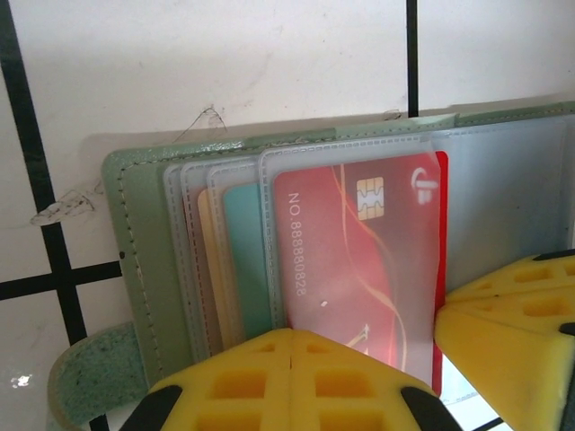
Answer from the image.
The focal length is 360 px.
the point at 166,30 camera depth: 0.08 m.
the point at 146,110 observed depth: 0.08 m.
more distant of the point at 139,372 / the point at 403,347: The point at 403,347.
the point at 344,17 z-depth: 0.09 m.
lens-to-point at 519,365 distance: 0.09 m.
